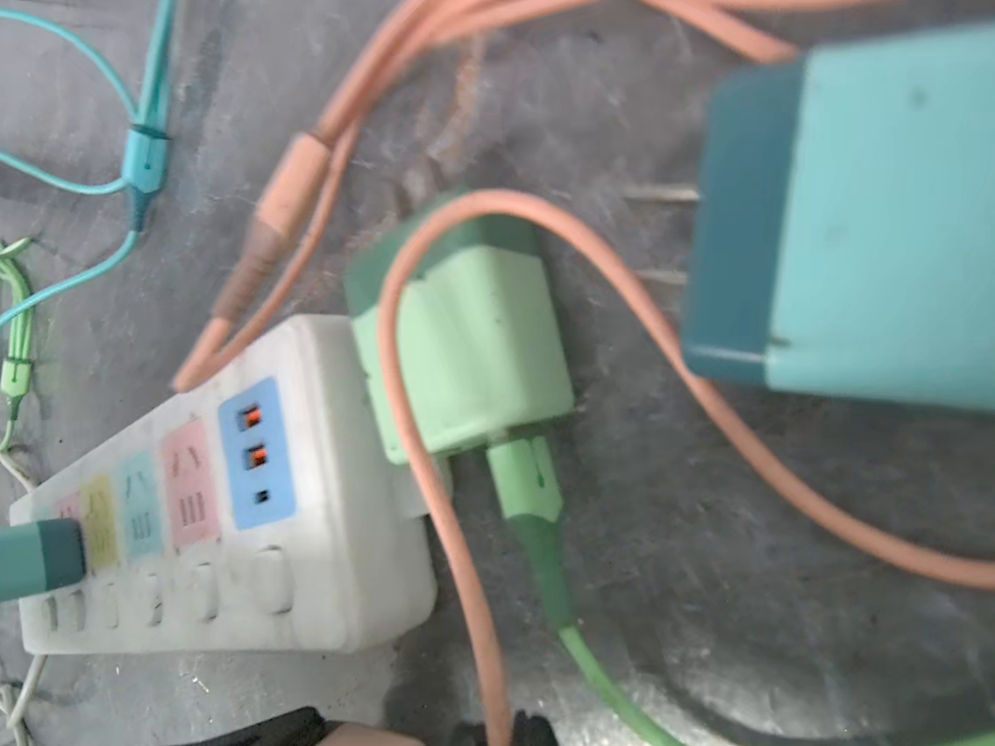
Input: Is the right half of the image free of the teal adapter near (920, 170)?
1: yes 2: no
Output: 2
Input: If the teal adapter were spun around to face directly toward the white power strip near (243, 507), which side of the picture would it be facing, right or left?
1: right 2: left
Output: 2
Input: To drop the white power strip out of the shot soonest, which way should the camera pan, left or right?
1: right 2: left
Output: 1
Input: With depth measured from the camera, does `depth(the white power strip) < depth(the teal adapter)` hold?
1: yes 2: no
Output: 2
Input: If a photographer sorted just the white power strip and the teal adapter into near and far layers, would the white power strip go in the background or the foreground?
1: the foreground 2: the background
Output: 2
